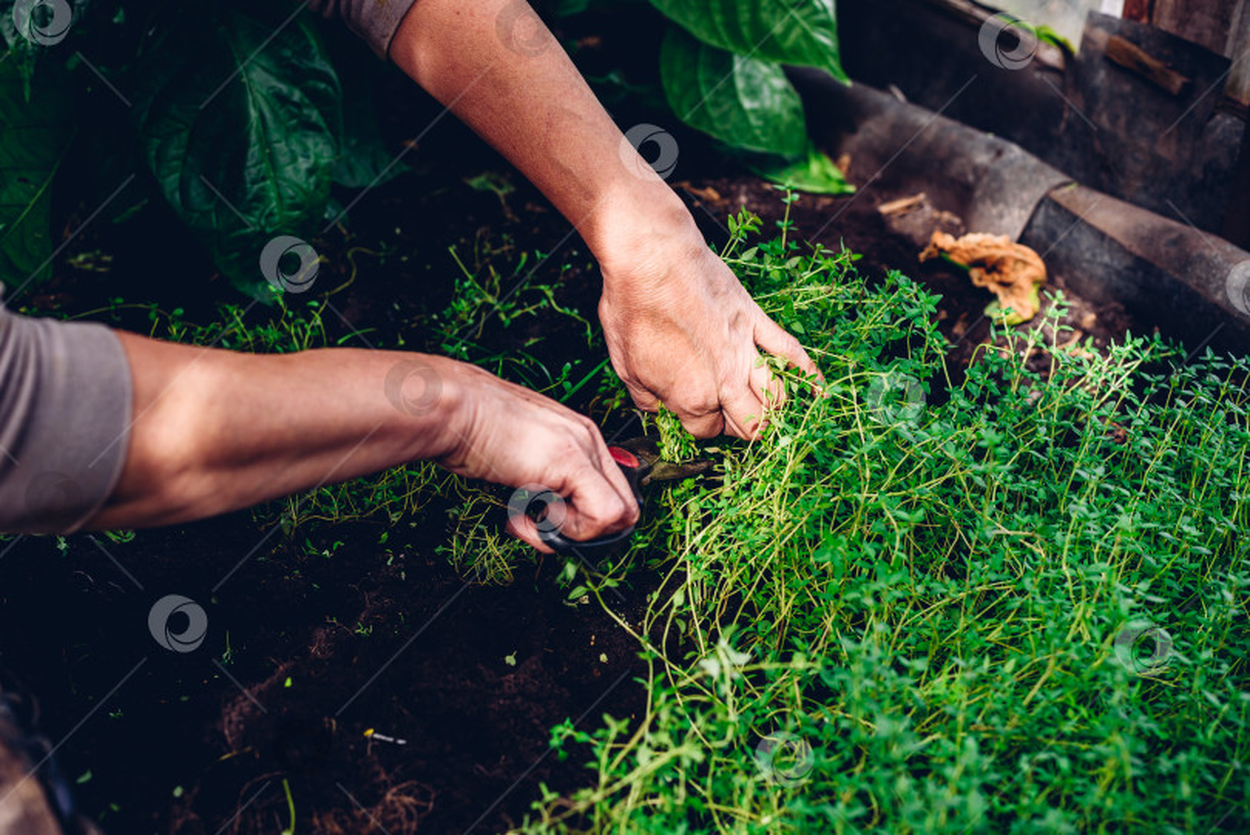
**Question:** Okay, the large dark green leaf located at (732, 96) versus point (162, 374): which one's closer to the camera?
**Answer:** Point (162, 374)

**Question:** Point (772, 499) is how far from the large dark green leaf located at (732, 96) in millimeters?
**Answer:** Approx. 353 millimeters

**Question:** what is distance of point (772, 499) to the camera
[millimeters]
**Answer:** Approx. 435 millimeters

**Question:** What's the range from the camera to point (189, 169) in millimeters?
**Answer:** Approx. 505 millimeters

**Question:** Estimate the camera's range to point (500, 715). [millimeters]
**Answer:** Approx. 432 millimeters

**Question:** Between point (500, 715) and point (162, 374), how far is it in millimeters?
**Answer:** Approx. 199 millimeters

